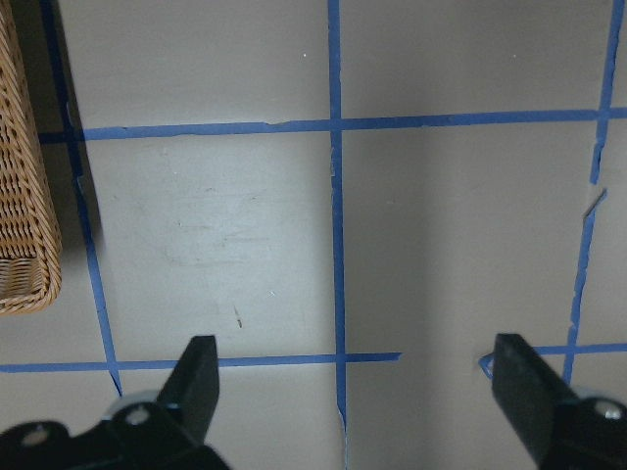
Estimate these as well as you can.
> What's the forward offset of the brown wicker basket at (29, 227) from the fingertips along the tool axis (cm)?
about 25.1 cm
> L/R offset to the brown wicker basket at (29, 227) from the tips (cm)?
28.1 cm left
